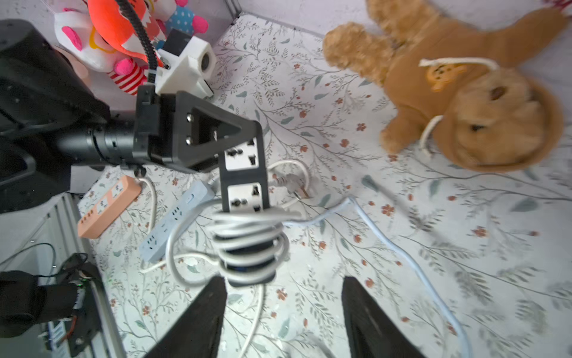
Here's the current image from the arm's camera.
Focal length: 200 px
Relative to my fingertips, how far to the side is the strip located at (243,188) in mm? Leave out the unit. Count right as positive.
-42
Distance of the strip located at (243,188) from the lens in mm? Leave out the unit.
202
